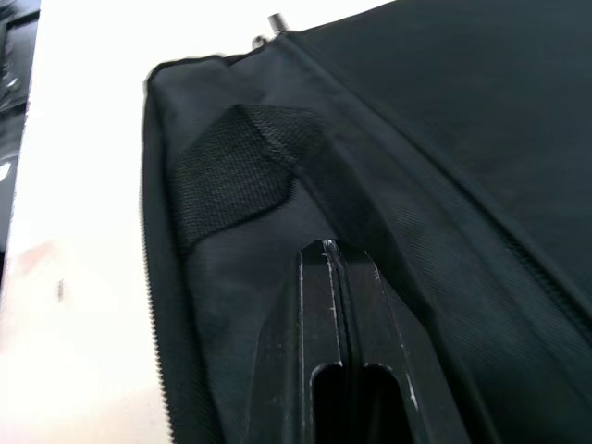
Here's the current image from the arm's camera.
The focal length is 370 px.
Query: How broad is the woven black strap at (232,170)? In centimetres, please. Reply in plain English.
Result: The woven black strap at (232,170) has a width of 5.6 cm.
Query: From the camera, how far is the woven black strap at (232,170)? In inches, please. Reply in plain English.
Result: The woven black strap at (232,170) appears at a camera distance of 4.8 in.
